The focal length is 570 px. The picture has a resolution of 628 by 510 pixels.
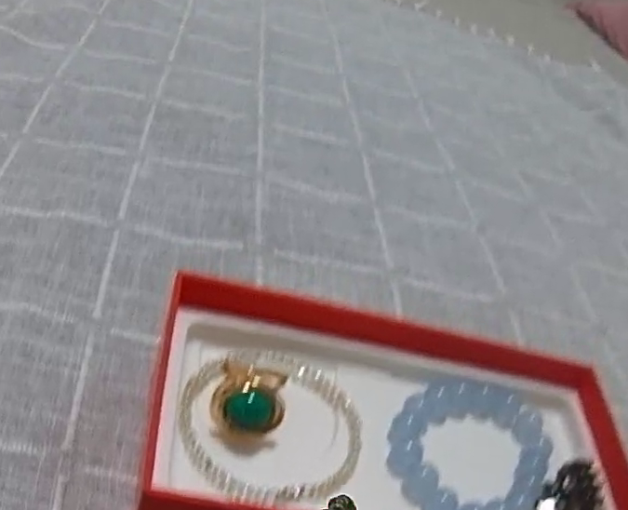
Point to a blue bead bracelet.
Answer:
(407,432)

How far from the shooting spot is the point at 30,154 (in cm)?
33.8

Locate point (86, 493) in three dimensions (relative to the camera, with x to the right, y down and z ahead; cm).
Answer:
(-7.8, 7.9, 20.3)

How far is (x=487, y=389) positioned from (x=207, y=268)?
14.2 centimetres

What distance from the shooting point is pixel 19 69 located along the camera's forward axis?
1.339ft

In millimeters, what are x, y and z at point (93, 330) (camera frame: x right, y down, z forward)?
(-91, 29, 260)

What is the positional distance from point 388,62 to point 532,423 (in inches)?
18.36

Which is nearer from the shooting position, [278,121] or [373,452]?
[373,452]

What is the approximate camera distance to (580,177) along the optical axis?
57.9cm

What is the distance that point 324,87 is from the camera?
1.730ft

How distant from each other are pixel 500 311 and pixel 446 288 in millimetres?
35

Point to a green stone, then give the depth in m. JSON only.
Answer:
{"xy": [247, 412], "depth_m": 0.202}

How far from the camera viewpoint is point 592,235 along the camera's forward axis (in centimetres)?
49.2

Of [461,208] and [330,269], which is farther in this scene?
[461,208]

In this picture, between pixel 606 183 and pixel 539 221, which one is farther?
pixel 606 183

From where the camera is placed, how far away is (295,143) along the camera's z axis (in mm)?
435

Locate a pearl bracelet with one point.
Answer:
(331, 475)

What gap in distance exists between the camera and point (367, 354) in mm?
246

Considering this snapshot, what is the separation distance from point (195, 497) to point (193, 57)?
1.317ft

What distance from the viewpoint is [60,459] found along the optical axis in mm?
210

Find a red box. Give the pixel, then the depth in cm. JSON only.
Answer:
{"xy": [613, 464], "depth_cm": 22.3}
